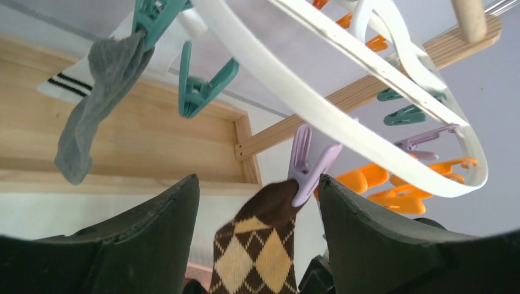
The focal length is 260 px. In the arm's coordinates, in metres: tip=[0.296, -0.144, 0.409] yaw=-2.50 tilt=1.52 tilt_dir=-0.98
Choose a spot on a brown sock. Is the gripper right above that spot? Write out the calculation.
Brown sock: pixel (253, 242)
Where the gripper would land: (71, 273)
Gap right in the image ~ 0.069 m
Gap up in the image ~ -0.005 m (measured parallel to the ground, though from here the point appears above the landing spot)
Image right, in the arm's axes = (cos(yaw), sin(yaw)) = (cos(-2.50), sin(-2.50)) = (-0.801, -0.598)
Image up, in the arm's axes = (-sin(yaw), cos(yaw)) = (0.598, -0.801)
Move = gap right * image right + gap up * image up = 0.069 * (-0.801, -0.598) + (-0.005) * (0.598, -0.801) = (-0.058, -0.037) m
Goal = tip + move = (0.296, -0.144) + (-0.058, -0.037) = (0.238, -0.181) m
Length of the move = sqrt((-0.058)**2 + (-0.037)**2) = 0.069 m
Lined up (within 0.02 m)? 0.069 >= 0.02, so no
